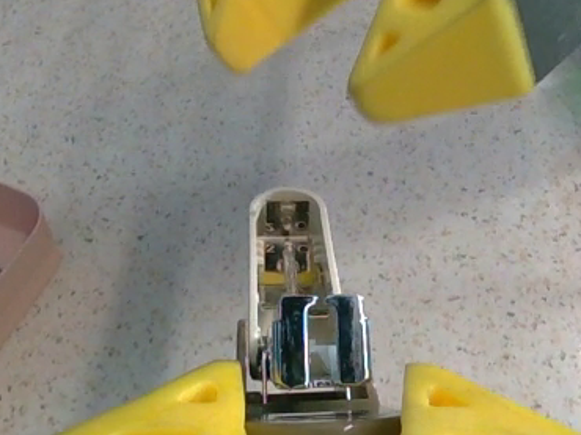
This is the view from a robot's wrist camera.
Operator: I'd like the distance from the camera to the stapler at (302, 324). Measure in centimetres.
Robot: 9.2 centimetres
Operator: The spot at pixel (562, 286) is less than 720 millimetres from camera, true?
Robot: yep
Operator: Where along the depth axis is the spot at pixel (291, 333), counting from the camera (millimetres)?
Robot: 92 millimetres
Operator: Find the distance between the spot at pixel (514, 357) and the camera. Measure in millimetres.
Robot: 305 millimetres
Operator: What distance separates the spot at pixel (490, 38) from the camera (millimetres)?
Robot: 119 millimetres
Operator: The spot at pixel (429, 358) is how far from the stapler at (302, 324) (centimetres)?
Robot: 23.6 centimetres
